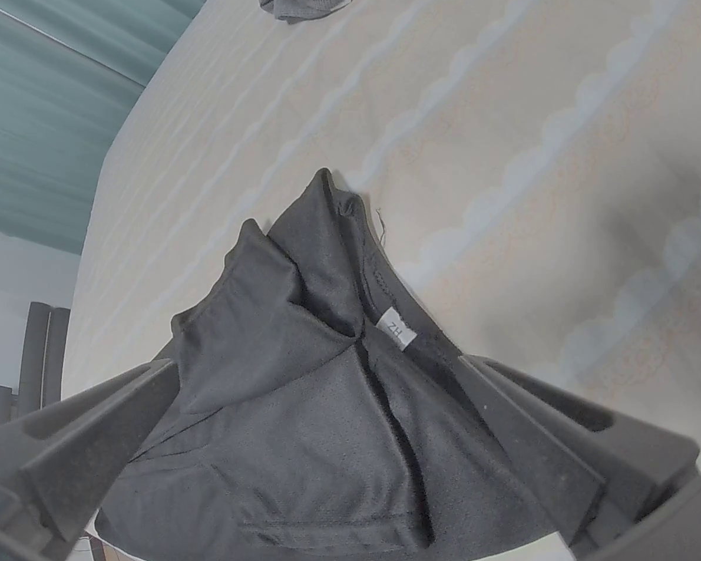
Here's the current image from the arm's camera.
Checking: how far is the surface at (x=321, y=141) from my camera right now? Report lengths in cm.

21 centimeters

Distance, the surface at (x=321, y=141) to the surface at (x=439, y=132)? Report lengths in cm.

9 centimeters

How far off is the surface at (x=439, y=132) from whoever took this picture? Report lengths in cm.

16 centimeters

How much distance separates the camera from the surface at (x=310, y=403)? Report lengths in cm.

16 centimeters

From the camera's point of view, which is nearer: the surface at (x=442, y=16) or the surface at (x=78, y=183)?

the surface at (x=442, y=16)

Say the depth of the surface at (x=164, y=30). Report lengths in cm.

94 centimeters

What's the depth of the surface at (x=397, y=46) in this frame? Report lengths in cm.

18 centimeters

